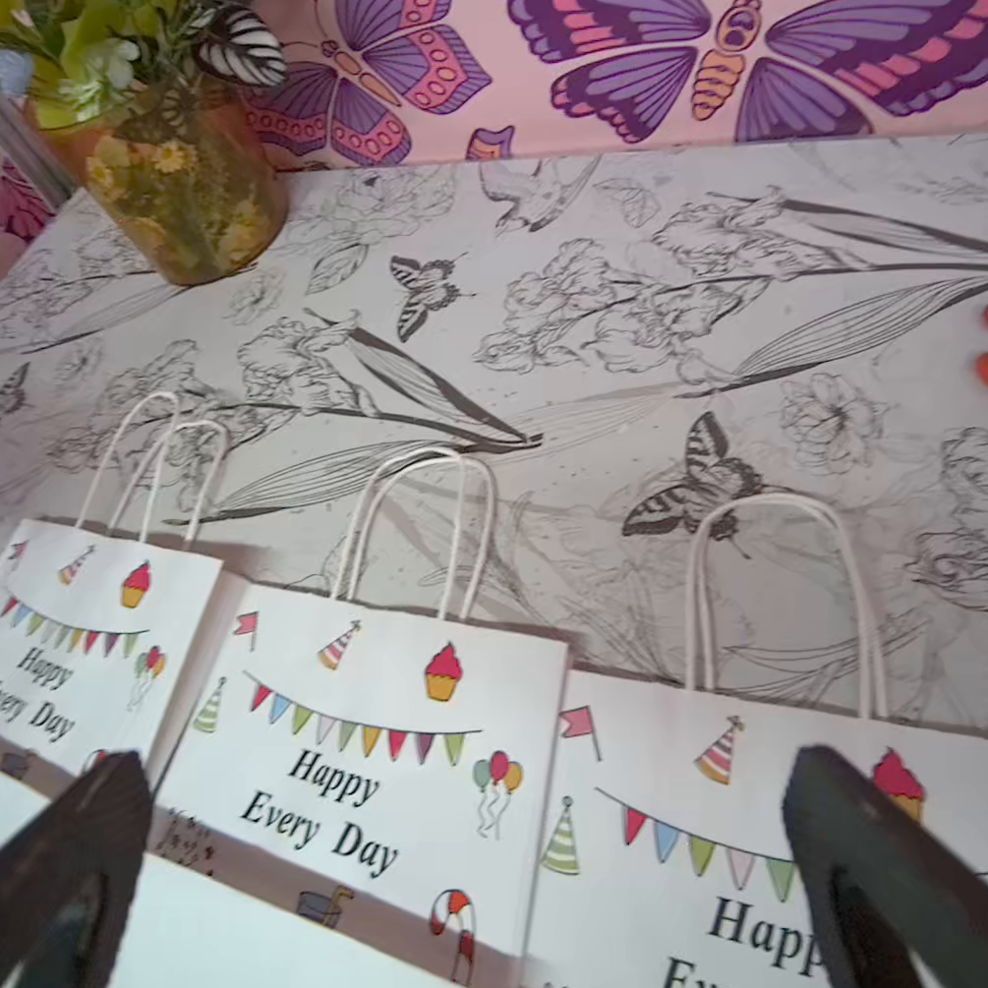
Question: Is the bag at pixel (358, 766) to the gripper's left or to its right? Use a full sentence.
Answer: In the photo, the bag at pixel (358, 766) is found to the left of the gripper.

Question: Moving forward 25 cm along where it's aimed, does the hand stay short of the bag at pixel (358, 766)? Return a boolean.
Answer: False

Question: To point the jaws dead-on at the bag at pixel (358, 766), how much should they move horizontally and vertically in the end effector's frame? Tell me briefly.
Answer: Move 5.6 cm to the left and 21.4 cm down.

